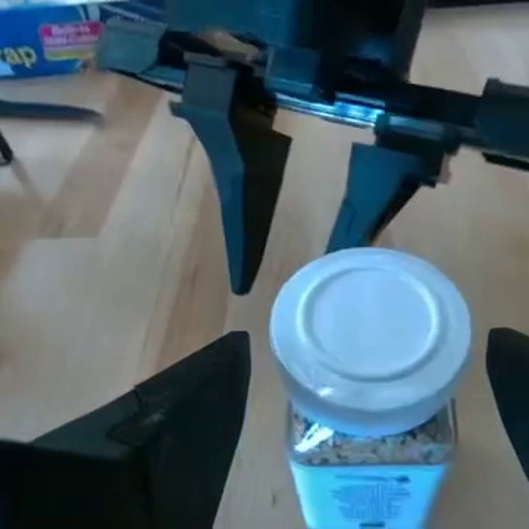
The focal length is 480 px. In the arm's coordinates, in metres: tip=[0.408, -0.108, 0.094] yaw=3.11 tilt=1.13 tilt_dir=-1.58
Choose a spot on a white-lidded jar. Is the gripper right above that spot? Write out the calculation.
White-lidded jar: pixel (371, 316)
Where the gripper would land: (364, 351)
Error right in the picture ≈ 0.001 m
Error up in the picture ≈ 0.000 m
Picture right, in the arm's axes = (cos(yaw), sin(yaw)) = (cos(3.11), sin(3.11)) = (-1.000, 0.032)
Picture up, in the arm's axes = (-sin(yaw), cos(yaw)) = (-0.032, -1.000)
Move = error right × picture right + error up × picture up = 0.001 × (-1.000, 0.032) + 0.000 × (-0.032, -1.000) = (-0.001, 0.000) m
New position = tip + move = (0.408, -0.108) + (-0.001, 0.000) = (0.407, -0.108) m
Length of the move = √((-0.001)² + 0.000²) = 0.001 m
Lined up (within 0.02 m)? 0.001 < 0.02, so yes
